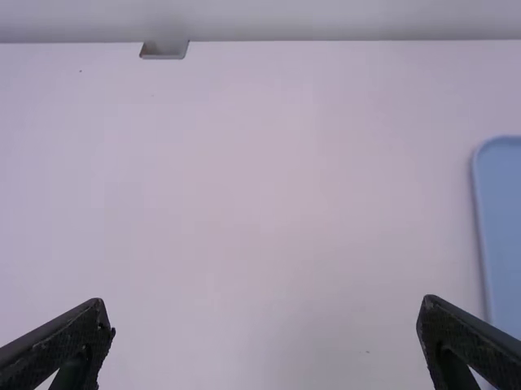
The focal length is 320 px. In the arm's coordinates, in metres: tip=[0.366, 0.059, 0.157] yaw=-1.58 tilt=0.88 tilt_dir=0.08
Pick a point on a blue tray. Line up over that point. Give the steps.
Blue tray: at (496, 164)
Spot straight below the gripper: (291, 332)
Error right in the image: about 0.204 m
Error up in the image: about 0.146 m
Image right, in the arm's axes = (cos(yaw), sin(yaw)) = (cos(-1.58), sin(-1.58)) = (-0.009, -1.000)
Image up, in the arm's axes = (-sin(yaw), cos(yaw)) = (1.000, -0.009)
Move = error right * image right + error up * image up = 0.204 * (-0.009, -1.000) + 0.146 * (1.000, -0.009) = (0.144, -0.205) m
Goal = tip + move = (0.366, 0.059) + (0.144, -0.205) = (0.510, -0.146) m
Length of the move = sqrt(0.144^2 + (-0.205)^2) = 0.251 m
Already lined up (within 0.02 m)? 0.251 >= 0.02, so no
